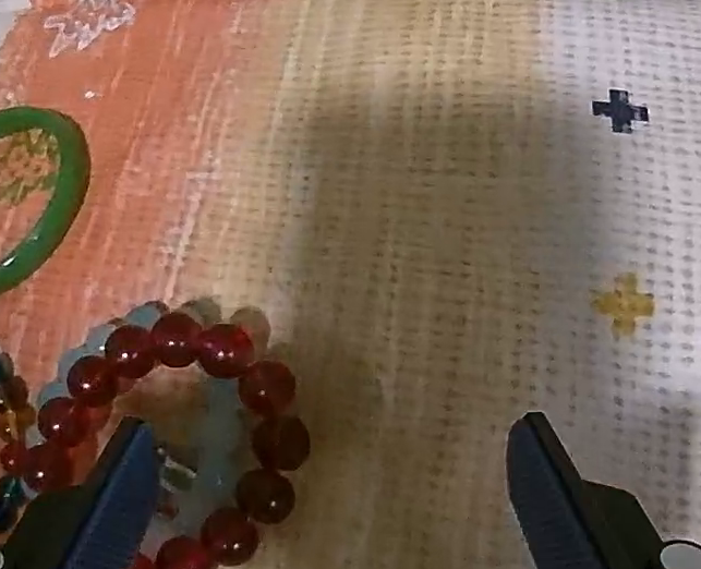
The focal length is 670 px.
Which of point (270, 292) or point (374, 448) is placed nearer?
point (374, 448)

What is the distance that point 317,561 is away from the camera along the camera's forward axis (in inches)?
5.64

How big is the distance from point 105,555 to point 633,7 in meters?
0.207

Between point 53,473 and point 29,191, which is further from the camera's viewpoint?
point 29,191

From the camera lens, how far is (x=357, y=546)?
0.470 feet

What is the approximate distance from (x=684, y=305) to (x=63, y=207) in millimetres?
181

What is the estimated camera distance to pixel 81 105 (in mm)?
215

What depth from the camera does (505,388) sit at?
15.3 cm

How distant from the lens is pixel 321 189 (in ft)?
0.604

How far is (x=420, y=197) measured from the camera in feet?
0.581

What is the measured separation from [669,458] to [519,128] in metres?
0.097

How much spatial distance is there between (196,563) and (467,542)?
0.061 meters

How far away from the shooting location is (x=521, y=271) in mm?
164

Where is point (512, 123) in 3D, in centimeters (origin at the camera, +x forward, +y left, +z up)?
(18.1, -4.6, 4.5)

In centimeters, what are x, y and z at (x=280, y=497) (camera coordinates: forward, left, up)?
(14.6, 1.6, -4.8)

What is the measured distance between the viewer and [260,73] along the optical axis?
0.206m

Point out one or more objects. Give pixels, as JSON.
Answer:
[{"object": "red bead bracelet", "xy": [172, 450]}]

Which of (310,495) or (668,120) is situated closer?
(310,495)
